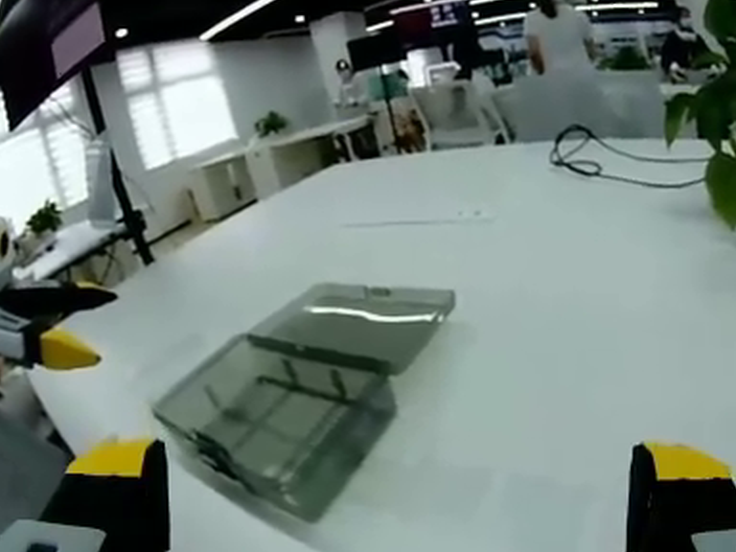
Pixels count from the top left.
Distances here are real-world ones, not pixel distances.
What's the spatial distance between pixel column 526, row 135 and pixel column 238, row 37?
The distance is about 225.9 inches.

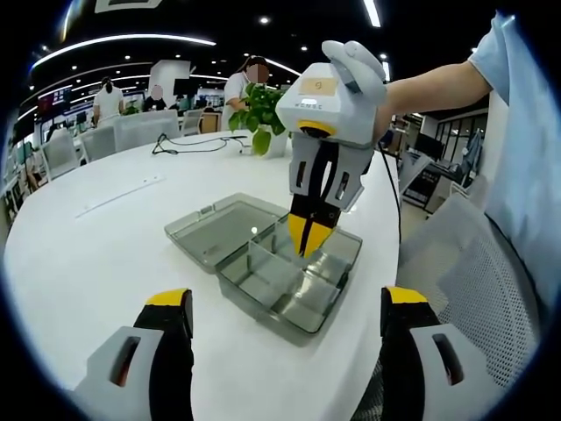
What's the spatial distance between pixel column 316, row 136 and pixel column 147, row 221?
The distance is about 12.5 inches.

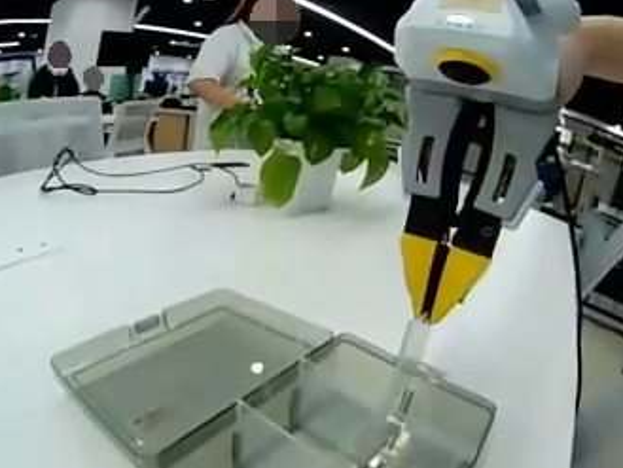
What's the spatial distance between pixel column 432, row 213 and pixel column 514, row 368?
The distance is about 9.3 inches.

